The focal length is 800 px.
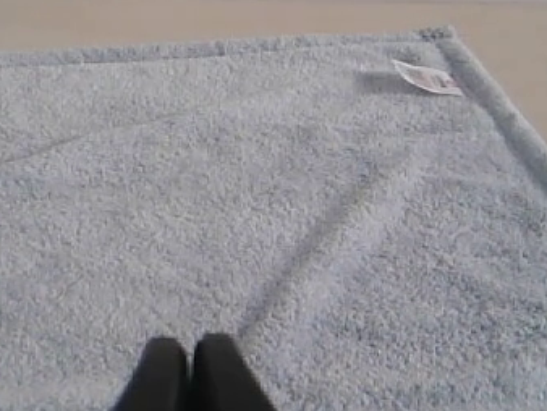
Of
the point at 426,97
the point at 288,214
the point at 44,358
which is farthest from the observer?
the point at 426,97

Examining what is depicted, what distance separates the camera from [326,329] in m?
0.36

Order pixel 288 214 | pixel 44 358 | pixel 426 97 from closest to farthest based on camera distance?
pixel 44 358, pixel 288 214, pixel 426 97

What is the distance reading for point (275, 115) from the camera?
500 millimetres

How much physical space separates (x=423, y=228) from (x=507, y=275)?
47 millimetres

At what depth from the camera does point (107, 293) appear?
0.36 m

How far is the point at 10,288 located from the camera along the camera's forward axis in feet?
1.19

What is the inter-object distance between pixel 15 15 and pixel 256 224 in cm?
32.0

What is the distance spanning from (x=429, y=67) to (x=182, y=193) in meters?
0.23

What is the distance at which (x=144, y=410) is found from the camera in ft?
0.30

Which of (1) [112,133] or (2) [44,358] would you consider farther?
(1) [112,133]

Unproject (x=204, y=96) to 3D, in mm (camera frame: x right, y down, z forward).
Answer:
(-45, -72, 518)

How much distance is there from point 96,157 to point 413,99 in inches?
8.28

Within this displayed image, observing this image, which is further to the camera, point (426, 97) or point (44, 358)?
point (426, 97)

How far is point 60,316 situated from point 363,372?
13.4cm

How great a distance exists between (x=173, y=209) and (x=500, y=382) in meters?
0.18

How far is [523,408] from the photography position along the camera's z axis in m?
0.33

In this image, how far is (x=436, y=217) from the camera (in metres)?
0.43

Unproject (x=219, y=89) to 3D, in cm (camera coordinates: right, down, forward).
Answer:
(-3.6, -7.7, 52.7)

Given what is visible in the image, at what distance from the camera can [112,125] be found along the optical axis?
487 millimetres

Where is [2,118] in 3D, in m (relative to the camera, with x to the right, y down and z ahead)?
(-0.168, -0.054, 0.483)

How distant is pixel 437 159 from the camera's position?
1.547ft

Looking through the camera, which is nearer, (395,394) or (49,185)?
(395,394)
